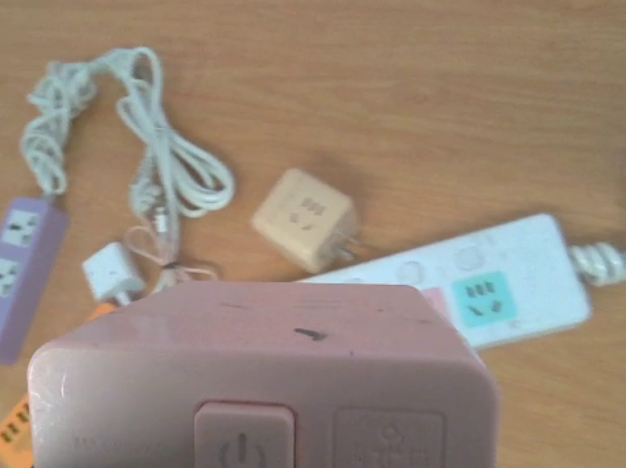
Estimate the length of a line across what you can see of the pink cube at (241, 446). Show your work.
Physical size ≈ 6.0 cm
Endpoints: (33, 446), (494, 446)
Size in pixels = 494 - 33 = 461 px
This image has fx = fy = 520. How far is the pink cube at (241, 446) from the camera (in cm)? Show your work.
Depth = focal length * physical size / size in pixels = 520 * 6.0 / 461 = 6.8 cm
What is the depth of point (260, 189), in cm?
45.7
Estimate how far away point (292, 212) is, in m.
0.380
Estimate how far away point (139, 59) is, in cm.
50.1
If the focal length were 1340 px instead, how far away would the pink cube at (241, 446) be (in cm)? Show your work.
Depth = focal length * physical size / size in pixels = 1340 * 6.0 / 461 = 17.4 cm
